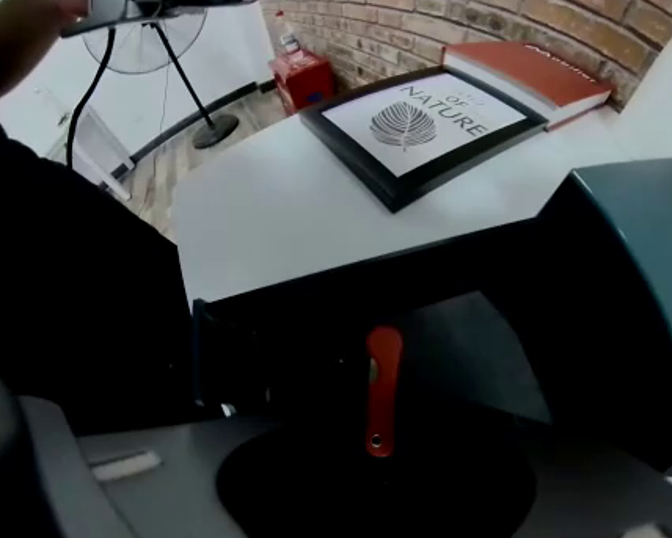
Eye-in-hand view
1. What's the distance from my viewpoint to point (454, 115)?
[1] 0.397 m [2] 0.866 m [3] 0.182 m [4] 0.084 m
3
2. What's the distance from my viewpoint to point (467, 121)?
[1] 0.175 m [2] 0.368 m [3] 0.084 m [4] 0.040 m
1
3. What's the distance from my viewpoint to point (503, 378)?
[1] 0.217 m [2] 0.124 m
2
4. What's the distance from my viewpoint to point (193, 253)?
[1] 0.081 m [2] 0.394 m [3] 0.179 m
3
5. What's the distance from my viewpoint to point (485, 160)?
[1] 0.300 m [2] 0.160 m [3] 0.086 m
2
6. What's the distance from my viewpoint to point (567, 145)?
[1] 0.318 m [2] 0.155 m [3] 0.654 m
2
7. Please give distance of point (454, 115) from point (567, 145).
[1] 0.069 m [2] 0.126 m
2
